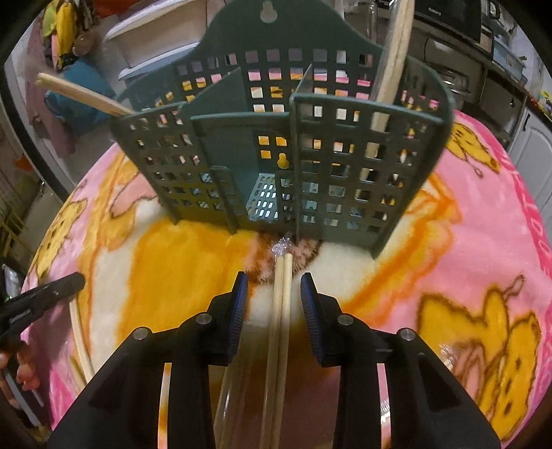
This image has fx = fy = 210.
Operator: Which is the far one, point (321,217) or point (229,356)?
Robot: point (321,217)
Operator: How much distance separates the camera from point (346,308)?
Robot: 12.0 centimetres
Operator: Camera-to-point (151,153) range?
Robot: 11.2 centimetres
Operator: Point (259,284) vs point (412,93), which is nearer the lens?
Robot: point (412,93)
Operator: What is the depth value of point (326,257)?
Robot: 14.2 centimetres
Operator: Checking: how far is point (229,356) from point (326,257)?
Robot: 9.8 centimetres
